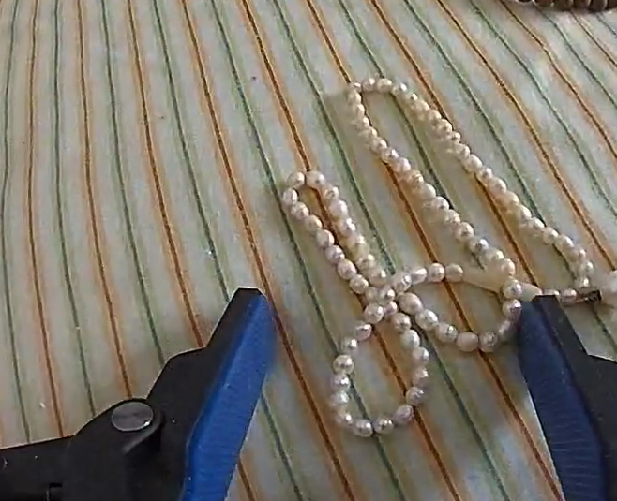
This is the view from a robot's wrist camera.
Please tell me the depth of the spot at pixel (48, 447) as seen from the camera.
8.2 cm from the camera.
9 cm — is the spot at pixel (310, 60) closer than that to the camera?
no
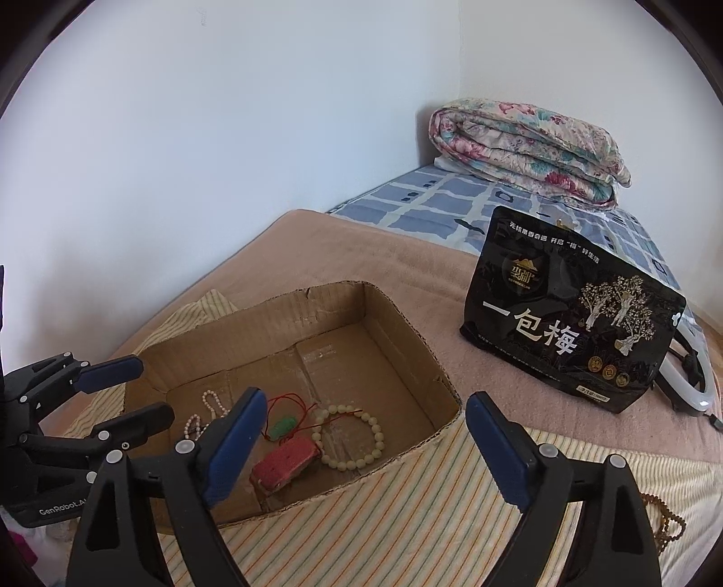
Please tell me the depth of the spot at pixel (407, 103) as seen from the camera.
71.6 cm from the camera.
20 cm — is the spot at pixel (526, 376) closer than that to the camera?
no
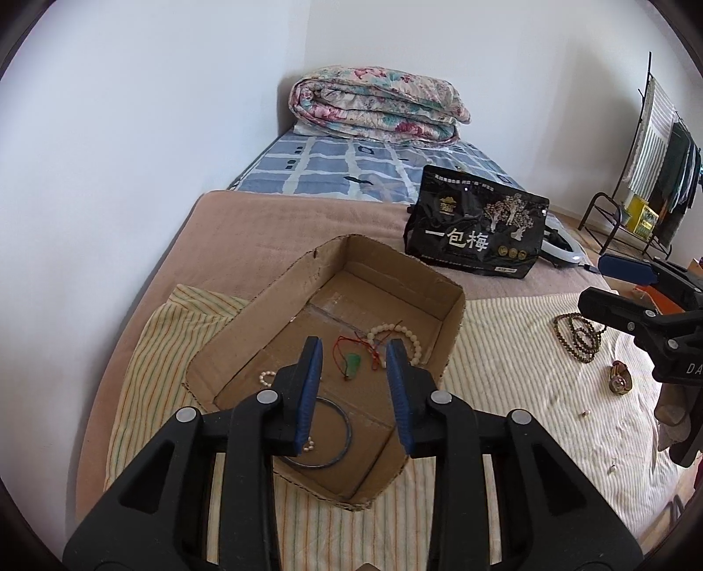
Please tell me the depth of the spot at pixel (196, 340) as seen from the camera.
26.0 cm from the camera.
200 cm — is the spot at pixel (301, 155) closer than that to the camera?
yes
